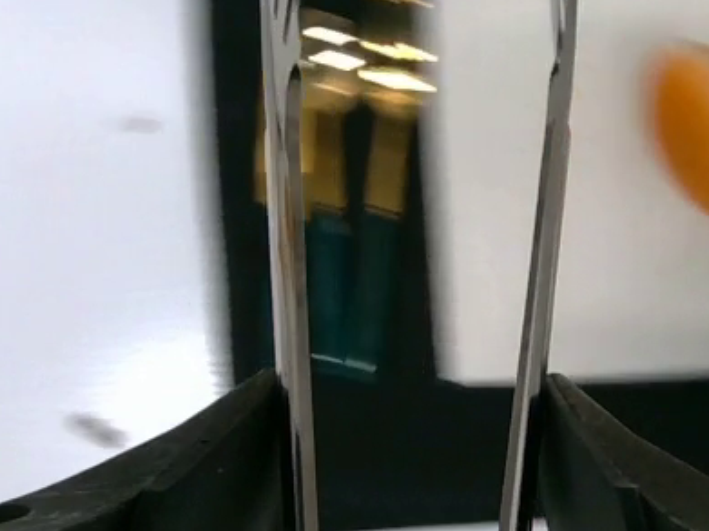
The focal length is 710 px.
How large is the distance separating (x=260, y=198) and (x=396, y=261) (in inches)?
3.19

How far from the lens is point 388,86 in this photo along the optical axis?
1.189 feet

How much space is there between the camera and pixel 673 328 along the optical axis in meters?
0.303

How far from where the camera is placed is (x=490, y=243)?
330mm

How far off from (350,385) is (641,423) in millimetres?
138

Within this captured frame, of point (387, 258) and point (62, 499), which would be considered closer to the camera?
point (62, 499)

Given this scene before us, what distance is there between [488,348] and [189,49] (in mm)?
234

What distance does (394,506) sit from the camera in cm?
33.7

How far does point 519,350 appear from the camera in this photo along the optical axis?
31.8 cm

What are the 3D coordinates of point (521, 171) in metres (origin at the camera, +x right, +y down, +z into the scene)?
(0.079, -0.044, 0.332)

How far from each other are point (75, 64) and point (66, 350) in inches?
6.36

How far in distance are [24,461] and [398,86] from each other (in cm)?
28.5

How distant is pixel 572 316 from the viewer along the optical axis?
31.6 centimetres

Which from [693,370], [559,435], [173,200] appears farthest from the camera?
[173,200]

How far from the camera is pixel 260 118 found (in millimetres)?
385

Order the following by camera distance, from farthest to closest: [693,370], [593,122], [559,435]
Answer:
[593,122] → [693,370] → [559,435]

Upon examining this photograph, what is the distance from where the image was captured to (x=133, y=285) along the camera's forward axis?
0.400m

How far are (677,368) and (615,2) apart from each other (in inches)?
6.88

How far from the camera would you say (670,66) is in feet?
1.040

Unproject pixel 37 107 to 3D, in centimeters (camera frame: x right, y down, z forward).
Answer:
(-17.8, -8.9, 42.9)

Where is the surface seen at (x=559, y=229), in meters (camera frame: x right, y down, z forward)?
(0.095, -0.017, 0.324)

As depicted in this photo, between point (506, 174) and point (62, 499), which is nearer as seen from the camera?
point (62, 499)

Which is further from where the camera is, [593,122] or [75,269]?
[75,269]
